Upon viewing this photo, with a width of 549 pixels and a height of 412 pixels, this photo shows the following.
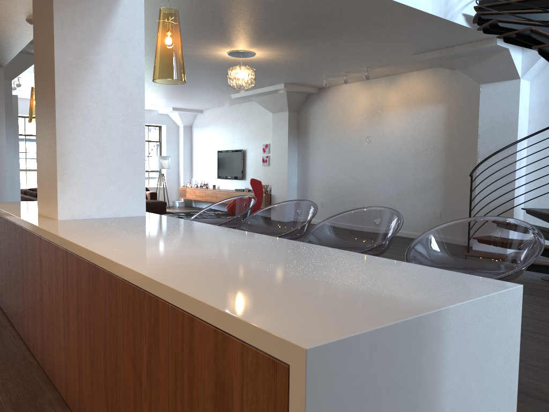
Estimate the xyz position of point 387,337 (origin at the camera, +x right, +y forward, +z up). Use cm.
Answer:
(26, 108, -30)

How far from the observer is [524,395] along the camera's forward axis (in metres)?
2.59

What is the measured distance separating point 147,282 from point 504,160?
6714 millimetres

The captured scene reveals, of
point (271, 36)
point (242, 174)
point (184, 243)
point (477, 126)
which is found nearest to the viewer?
point (184, 243)

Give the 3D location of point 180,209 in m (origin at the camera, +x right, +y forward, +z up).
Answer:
(-2.78, 14.07, -0.10)

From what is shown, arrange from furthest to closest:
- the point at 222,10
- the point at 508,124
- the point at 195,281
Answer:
the point at 508,124 → the point at 222,10 → the point at 195,281

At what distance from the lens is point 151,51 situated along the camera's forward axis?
23.9 feet

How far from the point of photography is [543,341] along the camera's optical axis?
3.42 metres

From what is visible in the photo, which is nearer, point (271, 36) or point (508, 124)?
point (271, 36)

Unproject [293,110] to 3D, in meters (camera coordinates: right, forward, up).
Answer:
(0.44, 10.92, 2.19)

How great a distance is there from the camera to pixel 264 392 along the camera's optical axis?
104cm

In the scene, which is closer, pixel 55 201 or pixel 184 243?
pixel 184 243

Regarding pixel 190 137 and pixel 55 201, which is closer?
pixel 55 201

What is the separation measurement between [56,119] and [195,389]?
237 centimetres

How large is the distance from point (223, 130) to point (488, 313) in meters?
12.7

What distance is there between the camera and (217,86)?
33.7ft

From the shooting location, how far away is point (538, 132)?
620cm

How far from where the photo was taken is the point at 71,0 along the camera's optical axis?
3.06 metres

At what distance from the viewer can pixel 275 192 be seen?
37.3 ft

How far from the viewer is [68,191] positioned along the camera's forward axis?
10.3 ft

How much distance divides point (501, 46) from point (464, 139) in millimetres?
1736

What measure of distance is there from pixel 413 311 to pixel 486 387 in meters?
0.42

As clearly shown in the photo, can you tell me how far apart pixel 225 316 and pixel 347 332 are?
0.31 m
